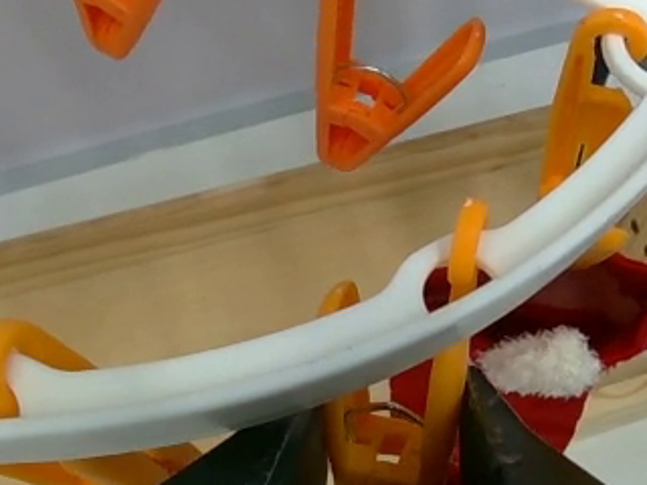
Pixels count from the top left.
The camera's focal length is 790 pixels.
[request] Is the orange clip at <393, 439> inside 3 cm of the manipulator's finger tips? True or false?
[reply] true
